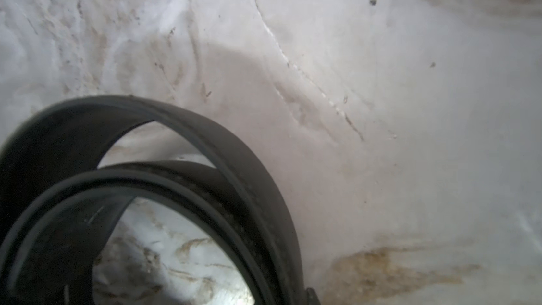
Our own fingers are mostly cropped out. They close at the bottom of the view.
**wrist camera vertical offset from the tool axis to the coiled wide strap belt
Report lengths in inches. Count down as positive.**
-1.6

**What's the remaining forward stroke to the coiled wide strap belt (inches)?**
0.4

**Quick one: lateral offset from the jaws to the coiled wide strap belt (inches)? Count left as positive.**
3.7

